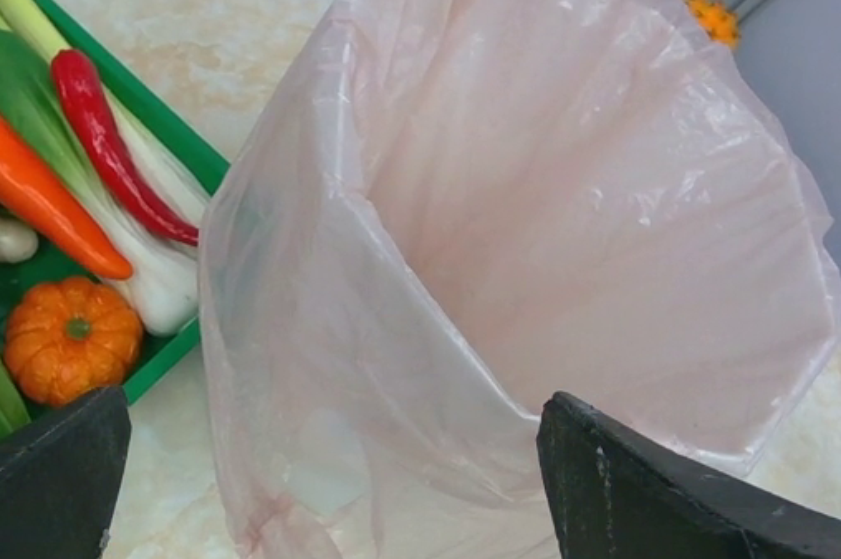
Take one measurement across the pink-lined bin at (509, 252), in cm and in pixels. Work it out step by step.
True size ≈ 27.2 cm
Edge pixels: (202, 325), (826, 204)
Size in pixels = sqrt((826 - 202)^2 + (325 - 204)^2) = 636 px
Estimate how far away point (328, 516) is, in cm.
30.5
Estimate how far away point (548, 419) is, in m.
0.143
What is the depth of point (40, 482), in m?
0.107
